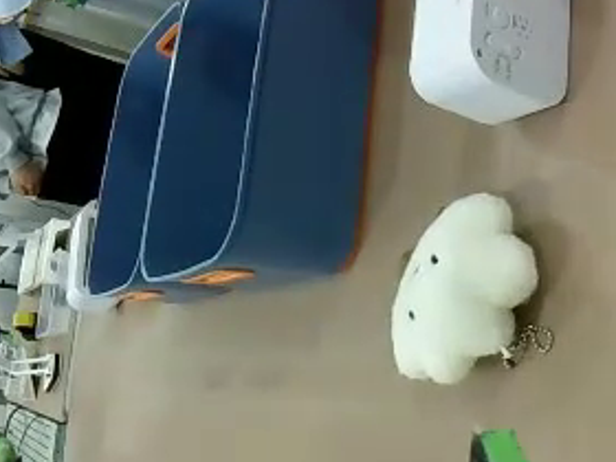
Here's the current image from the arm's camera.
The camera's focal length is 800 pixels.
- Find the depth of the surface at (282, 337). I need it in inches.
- The surface at (282, 337) sits about 24.5 in away.
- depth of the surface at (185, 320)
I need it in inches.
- Around 32.5 in.
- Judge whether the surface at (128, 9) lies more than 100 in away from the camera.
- no
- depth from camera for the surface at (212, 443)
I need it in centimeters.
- Depth: 69.6 cm.
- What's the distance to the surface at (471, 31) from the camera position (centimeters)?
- Somewhere near 35.9 cm.
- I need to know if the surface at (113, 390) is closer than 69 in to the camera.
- yes
